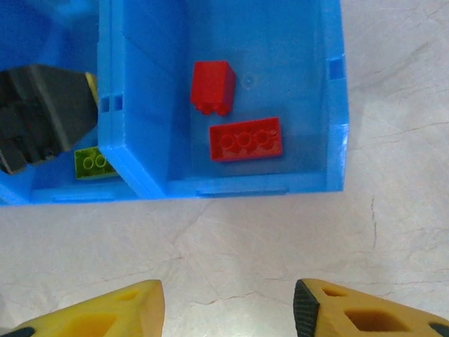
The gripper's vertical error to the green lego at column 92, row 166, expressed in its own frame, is 0.050 m down.
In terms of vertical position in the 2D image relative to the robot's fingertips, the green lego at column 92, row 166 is further up.
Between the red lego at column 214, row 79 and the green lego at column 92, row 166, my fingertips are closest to the red lego.
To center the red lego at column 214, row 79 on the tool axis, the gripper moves 0.012 m left and 0.038 m up.
